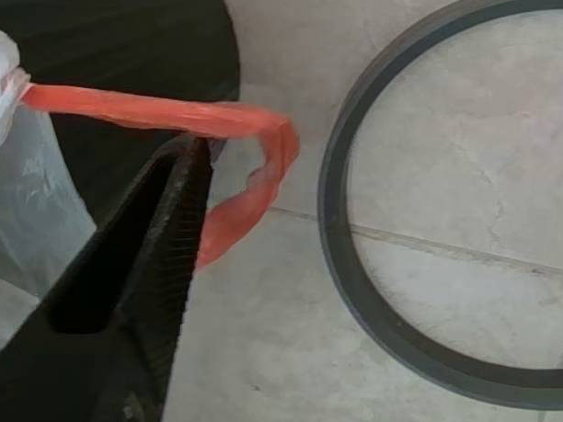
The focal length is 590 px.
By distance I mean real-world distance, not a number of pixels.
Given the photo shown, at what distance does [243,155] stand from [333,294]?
0.112 meters

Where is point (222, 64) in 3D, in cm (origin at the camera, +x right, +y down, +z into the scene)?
(-3.0, -7.8, 32.0)

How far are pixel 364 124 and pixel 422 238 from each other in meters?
0.083

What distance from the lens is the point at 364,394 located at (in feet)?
1.419

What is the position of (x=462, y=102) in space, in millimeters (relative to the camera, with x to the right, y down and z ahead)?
(100, -60, 314)

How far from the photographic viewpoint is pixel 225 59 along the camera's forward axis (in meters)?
0.321

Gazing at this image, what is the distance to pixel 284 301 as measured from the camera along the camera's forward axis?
41.5 centimetres

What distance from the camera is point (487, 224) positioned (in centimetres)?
34.5

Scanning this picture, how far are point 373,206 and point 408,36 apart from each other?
10.9cm

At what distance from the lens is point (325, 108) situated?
34.0 centimetres

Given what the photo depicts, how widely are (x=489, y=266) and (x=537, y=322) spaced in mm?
52

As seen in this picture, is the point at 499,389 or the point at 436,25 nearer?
the point at 436,25

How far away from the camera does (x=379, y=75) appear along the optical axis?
0.312 metres

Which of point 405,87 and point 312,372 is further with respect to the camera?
point 312,372

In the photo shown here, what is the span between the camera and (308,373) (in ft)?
1.434

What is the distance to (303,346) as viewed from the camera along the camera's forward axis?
1.403 ft

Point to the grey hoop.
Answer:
[562, 382]
